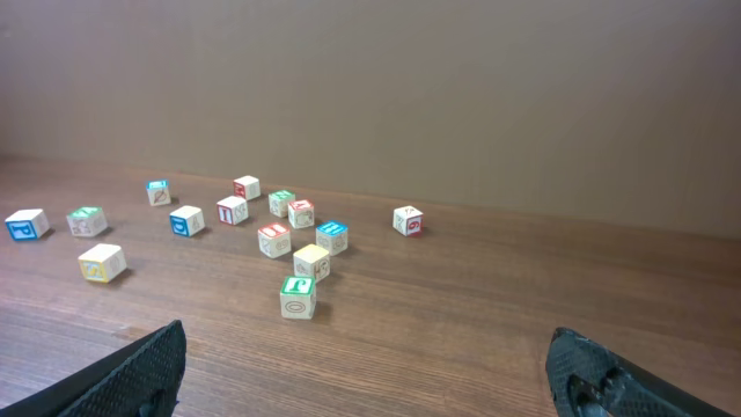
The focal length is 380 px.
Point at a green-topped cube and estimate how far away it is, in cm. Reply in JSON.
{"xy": [299, 285], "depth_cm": 36.5}
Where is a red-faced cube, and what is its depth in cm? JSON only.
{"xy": [408, 216], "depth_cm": 51.7}
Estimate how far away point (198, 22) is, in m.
0.60
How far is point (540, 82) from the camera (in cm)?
51.9
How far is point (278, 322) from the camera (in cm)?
36.2
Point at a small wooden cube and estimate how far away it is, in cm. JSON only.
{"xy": [101, 261], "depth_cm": 40.0}
